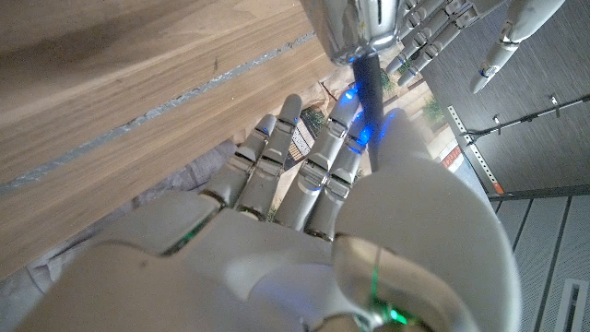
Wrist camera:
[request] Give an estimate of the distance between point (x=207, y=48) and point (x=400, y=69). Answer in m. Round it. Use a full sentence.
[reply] Going straight from point (x=207, y=48) to point (x=400, y=69) covers 0.29 meters.
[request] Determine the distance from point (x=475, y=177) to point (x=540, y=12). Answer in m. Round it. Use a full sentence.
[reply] Going straight from point (x=475, y=177) to point (x=540, y=12) covers 0.84 meters.
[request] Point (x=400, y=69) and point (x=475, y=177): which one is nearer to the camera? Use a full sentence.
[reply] For point (x=400, y=69) versus point (x=475, y=177), closer to the camera is point (x=400, y=69).
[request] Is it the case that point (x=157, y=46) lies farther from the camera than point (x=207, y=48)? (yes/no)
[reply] no
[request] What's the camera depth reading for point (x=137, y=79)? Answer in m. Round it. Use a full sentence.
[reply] Point (x=137, y=79) lies at roughly 0.19 meters from the camera.
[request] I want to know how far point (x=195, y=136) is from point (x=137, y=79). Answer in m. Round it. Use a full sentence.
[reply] Between point (x=195, y=136) and point (x=137, y=79), the distance is 0.20 meters.
